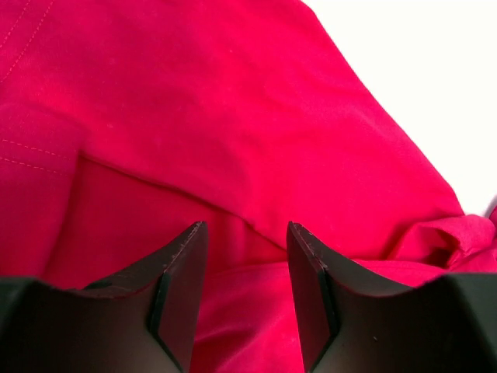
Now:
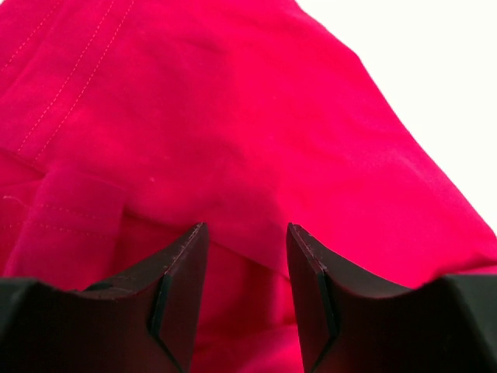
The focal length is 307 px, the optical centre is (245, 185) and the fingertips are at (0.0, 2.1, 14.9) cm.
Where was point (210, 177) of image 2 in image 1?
[168, 125]
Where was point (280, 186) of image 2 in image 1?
[238, 136]
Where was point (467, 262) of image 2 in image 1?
[424, 215]
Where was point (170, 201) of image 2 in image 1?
[128, 148]
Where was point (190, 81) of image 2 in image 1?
[146, 31]
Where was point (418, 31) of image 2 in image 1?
out of view
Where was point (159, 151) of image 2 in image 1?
[116, 99]
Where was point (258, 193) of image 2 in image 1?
[216, 141]
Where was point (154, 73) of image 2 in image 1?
[108, 22]
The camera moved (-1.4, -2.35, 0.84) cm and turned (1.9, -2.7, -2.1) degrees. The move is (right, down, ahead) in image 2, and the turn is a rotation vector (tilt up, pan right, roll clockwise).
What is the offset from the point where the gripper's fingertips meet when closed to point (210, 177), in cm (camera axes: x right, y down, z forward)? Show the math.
Same point in image 1: (168, 125)
Lens distortion: small
Corrected for the turn = (168, 125) rotated by (-1.9, 2.7, 2.1) degrees = (186, 134)
Parallax in y = 134 - 177 = -43 px
Pixels from centre = 134 - 185 = -51 px
Depth = (focal length * move down - pixels from centre * move ahead) / parallax = (307 * (-2.35) - (-51) * 0.84) / (-43) = (-721.45 - (-42.84)) / (-43) = -678.61 / (-43) = 15.8 cm
Right of the camera = (x - centre x) * depth / focal length = (210 - 245) * 15.8 / 307 = -1.8 cm
Down from the camera = (y - centre y) * depth / focal length = (177 - 185) * 15.8 / 307 = -0.4 cm
Offset = (right, down, depth) - fingertips = (-1.8, -0.4, 15.8) - (0.0, 2.1, 14.9) = (-1.8, -2.5, 0.9) cm
Between the fingers? no
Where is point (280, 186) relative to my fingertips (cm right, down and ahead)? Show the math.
Same point in image 1: (238, 136)
Lens distortion: small
Corrected for the turn = (238, 136) rotated by (-1.9, 2.7, 2.1) degrees = (254, 146)
Parallax in y = 146 - 186 = -40 px
Pixels from centre = 146 - 185 = -39 px
Depth = (focal length * move down - pixels from centre * move ahead) / parallax = (307 * (-2.35) - (-39) * 0.84) / (-40) = (-721.45 - (-32.76)) / (-40) = -688.69 / (-40) = 17.2 cm
Right of the camera = (x - centre x) * depth / focal length = (280 - 245) * 17.2 / 307 = 2.0 cm
Down from the camera = (y - centre y) * depth / focal length = (186 - 185) * 17.2 / 307 = 0.1 cm
Offset = (right, down, depth) - fingertips = (2.0, 0.1, 17.2) - (0.0, 2.1, 14.9) = (2.0, -2.0, 2.3) cm
Between the fingers? no
